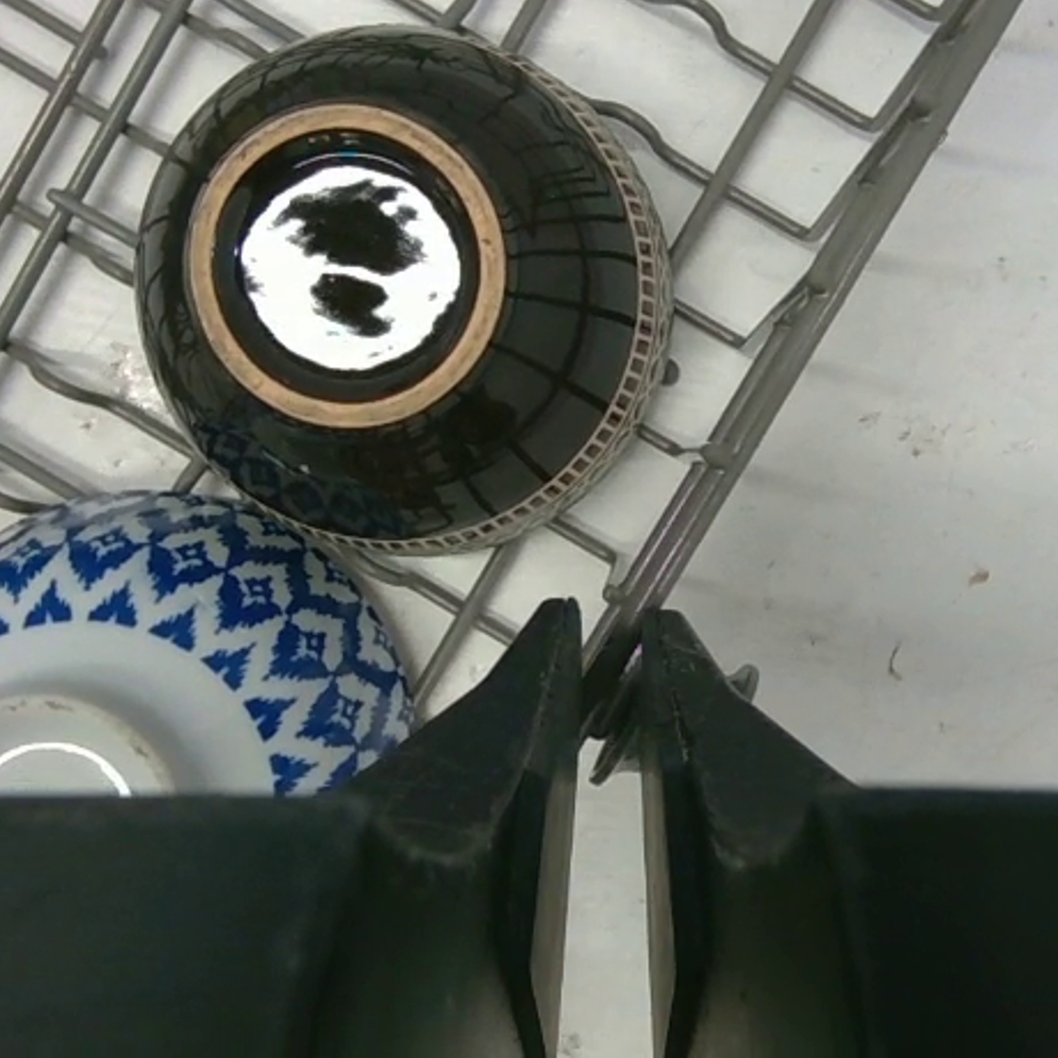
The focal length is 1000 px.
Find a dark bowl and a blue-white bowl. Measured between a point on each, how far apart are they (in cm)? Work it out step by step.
Dark bowl: at (396, 274), depth ≈ 16.4 cm
Blue-white bowl: at (120, 647), depth ≈ 18.0 cm
Offset in the image plane ≈ 8.4 cm
Depth offset = 18.0 − 16.4 = 1.6 cm
Total distance = √(offset in the image plane² + depth offset²) = √(8.4² + 1.6²) = 8.6 cm
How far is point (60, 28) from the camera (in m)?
0.230
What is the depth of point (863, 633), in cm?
23.9
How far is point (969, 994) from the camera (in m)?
0.030
